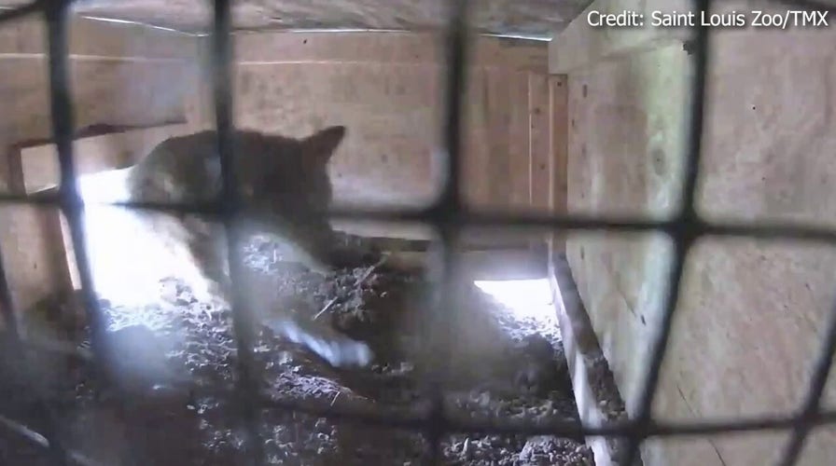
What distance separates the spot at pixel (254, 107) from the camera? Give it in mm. 4113mm.
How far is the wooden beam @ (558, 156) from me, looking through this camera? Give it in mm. 3709mm.
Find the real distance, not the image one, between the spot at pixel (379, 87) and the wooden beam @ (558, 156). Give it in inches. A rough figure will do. 28in.
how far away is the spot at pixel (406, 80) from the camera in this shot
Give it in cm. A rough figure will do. 401cm.
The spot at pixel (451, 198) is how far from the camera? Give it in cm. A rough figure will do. 171cm.
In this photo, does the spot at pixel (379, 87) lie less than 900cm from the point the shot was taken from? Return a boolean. True
